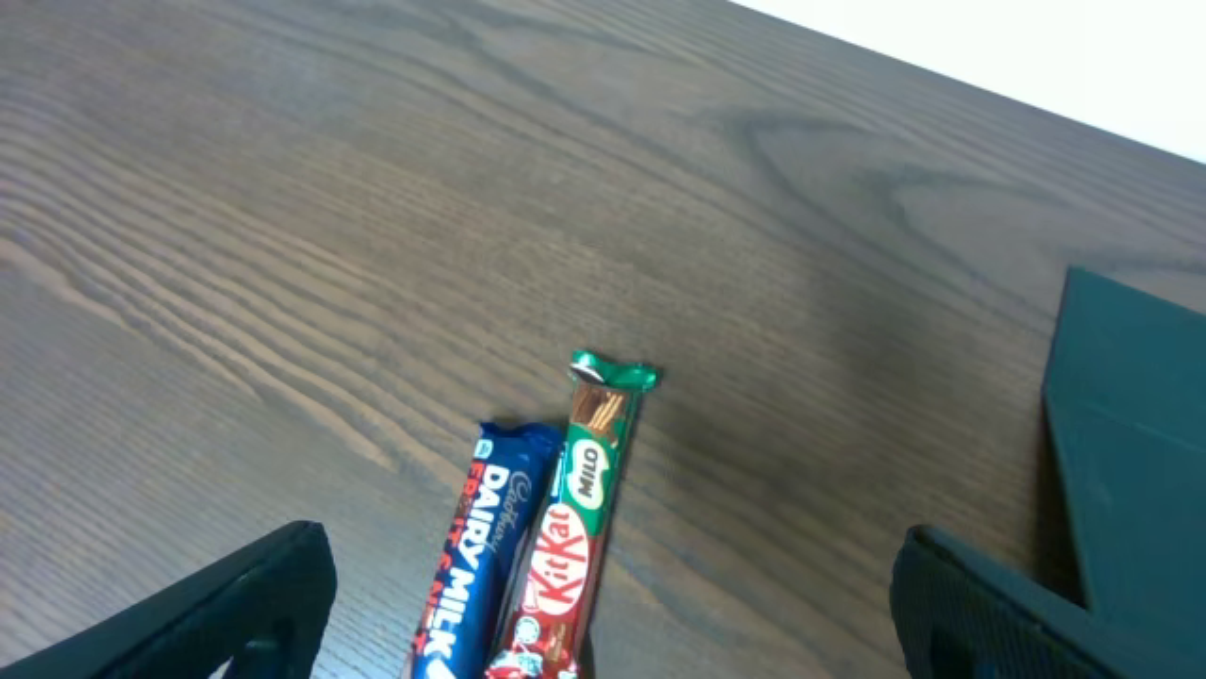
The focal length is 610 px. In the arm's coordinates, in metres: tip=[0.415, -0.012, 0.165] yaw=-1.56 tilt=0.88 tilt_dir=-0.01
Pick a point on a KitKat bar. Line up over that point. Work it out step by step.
KitKat bar: pixel (541, 638)
Going straight down, the gripper lands at: (588, 593)
Error right in the image: about -0.017 m
Error up in the image: about -0.016 m
Image right, in the arm's axes = (cos(yaw), sin(yaw)) = (cos(-1.56), sin(-1.56)) = (0.011, -1.000)
Image up, in the arm's axes = (-sin(yaw), cos(yaw)) = (1.000, 0.011)
Move = error right * image right + error up * image up = -0.017 * (0.011, -1.000) + (-0.016) * (1.000, 0.011) = (-0.016, 0.017) m
New position = tip + move = (0.415, -0.012) + (-0.016, 0.017) = (0.399, 0.005) m
Length of the move = sqrt((-0.016)^2 + 0.017^2) = 0.023 m
Lined up before moving (within 0.02 m)? 0.023 >= 0.02, so no
